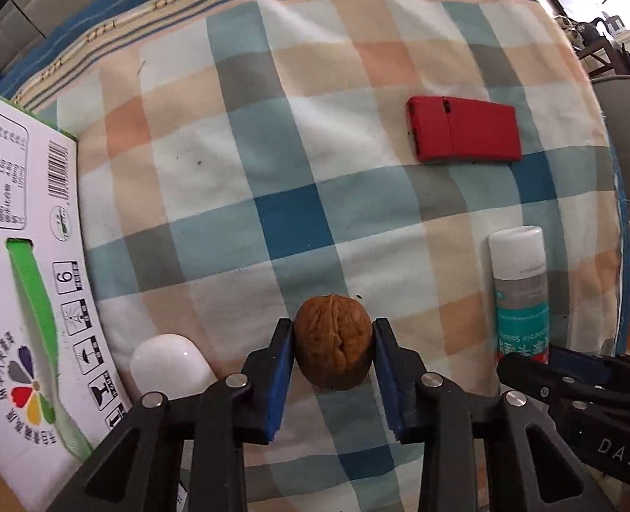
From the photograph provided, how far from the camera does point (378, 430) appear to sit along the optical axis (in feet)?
0.44

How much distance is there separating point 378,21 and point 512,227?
0.449 ft

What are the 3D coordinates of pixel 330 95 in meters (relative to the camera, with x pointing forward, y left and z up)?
(0.119, -0.007, 0.075)

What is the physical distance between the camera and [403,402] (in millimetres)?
66

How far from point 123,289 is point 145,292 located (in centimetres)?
1.4

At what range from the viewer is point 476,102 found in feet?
0.39

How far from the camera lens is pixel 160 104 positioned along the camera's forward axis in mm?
114

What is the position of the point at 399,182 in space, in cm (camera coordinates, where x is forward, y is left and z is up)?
(12.5, -3.9, 3.4)

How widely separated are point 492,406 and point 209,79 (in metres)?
0.17

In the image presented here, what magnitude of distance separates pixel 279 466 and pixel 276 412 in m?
0.10

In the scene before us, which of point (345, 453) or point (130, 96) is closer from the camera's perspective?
point (130, 96)

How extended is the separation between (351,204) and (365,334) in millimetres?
57

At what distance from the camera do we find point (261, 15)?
0.360 feet

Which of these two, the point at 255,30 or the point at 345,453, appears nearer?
the point at 255,30

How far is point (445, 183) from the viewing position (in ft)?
0.41

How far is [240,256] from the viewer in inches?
4.87

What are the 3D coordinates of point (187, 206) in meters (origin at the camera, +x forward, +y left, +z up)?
(0.120, 0.058, 0.022)

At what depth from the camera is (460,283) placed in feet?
0.43

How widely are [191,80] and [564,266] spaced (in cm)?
24.1

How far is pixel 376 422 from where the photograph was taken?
0.13 meters
